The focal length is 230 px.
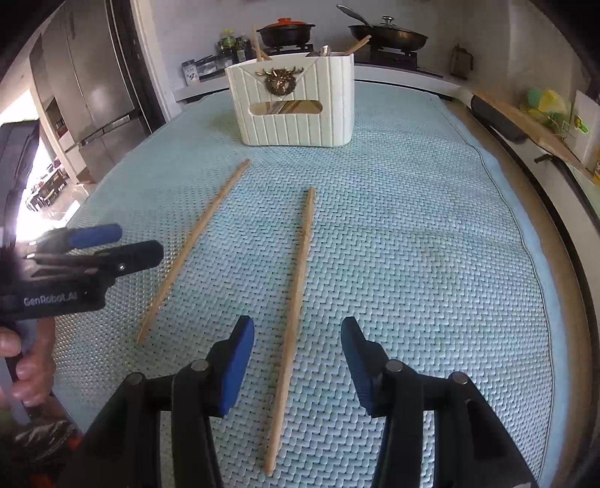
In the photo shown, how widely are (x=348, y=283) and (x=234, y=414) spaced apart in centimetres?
11.6

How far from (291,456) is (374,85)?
2.489 ft

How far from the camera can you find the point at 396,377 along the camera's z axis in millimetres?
68

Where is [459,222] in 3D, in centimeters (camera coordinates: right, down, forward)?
(15.9, -3.7, 18.2)

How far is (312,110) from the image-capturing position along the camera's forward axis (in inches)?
9.47

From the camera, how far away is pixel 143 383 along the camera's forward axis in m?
0.061

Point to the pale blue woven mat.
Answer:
(432, 263)

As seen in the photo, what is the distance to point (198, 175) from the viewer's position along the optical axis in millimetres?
274

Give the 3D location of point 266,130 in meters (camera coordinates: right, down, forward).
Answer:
(-0.042, -0.177, 0.278)

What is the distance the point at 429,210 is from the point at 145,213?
12.78 inches

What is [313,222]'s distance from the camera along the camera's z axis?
7.73 inches

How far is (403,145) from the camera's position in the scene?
0.882ft

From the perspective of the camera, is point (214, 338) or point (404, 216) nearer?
point (214, 338)

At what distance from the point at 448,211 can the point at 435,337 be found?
133 mm

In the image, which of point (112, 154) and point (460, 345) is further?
point (112, 154)

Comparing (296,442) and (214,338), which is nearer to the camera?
(296,442)

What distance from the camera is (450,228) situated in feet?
0.585

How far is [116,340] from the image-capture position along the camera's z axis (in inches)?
5.63
